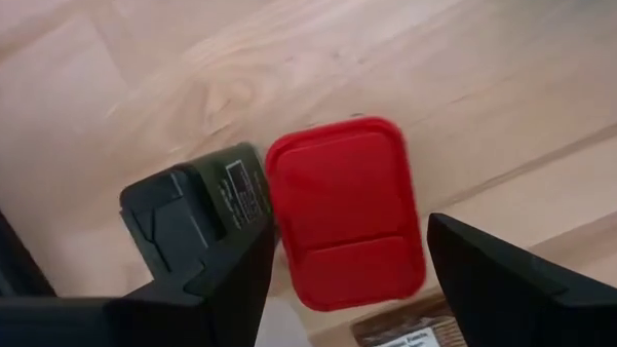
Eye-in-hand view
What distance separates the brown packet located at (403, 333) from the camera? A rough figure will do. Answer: 8in
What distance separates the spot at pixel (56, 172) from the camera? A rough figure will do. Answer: 8in
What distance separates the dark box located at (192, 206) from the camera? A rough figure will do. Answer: 5in
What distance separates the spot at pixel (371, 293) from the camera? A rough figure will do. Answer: 5in
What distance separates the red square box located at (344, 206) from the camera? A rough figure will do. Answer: 4in
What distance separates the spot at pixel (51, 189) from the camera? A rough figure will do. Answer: 8in
